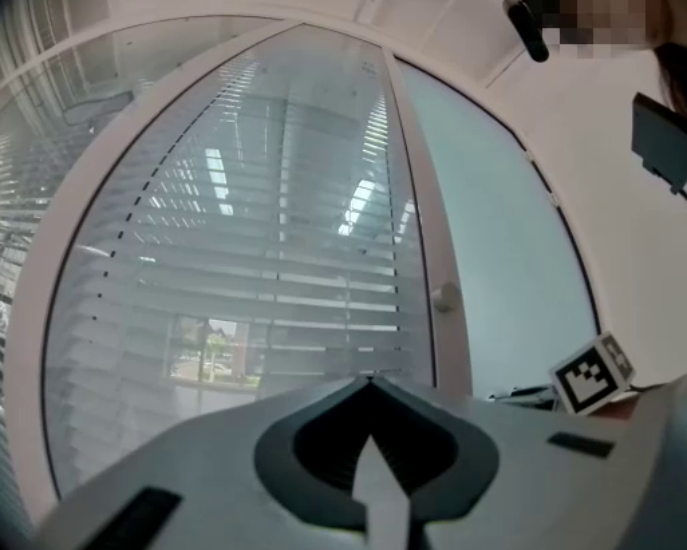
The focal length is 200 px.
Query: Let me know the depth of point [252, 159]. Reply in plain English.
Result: Seen from the camera, point [252, 159] lies at a depth of 22.9 cm.
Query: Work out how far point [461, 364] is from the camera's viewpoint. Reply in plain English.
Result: Point [461, 364] has a depth from the camera of 18.2 cm.
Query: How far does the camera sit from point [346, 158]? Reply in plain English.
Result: Seen from the camera, point [346, 158] lies at a depth of 26.5 cm.
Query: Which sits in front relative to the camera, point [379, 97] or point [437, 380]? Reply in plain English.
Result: Between point [379, 97] and point [437, 380], the one that comes first in depth is point [437, 380].
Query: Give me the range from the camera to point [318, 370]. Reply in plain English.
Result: The distance between the lens and point [318, 370] is 17.1 cm.
